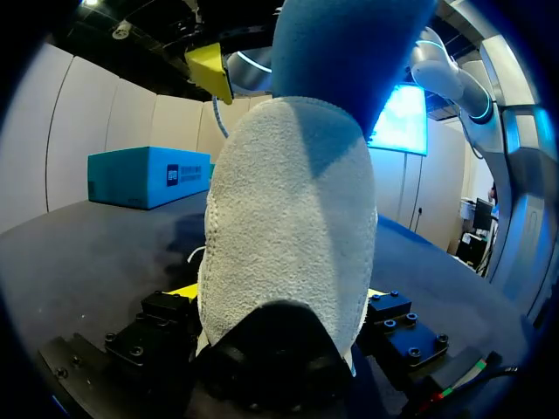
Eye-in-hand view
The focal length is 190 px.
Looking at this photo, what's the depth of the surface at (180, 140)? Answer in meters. About 2.293 meters
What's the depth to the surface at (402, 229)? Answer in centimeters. About 40.7 centimeters
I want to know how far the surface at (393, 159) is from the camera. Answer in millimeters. About 1802 millimeters
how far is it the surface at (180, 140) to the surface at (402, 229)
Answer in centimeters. About 280.6 centimeters
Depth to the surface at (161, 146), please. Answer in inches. About 80.3 inches
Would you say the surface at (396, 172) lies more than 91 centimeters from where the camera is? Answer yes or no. Yes
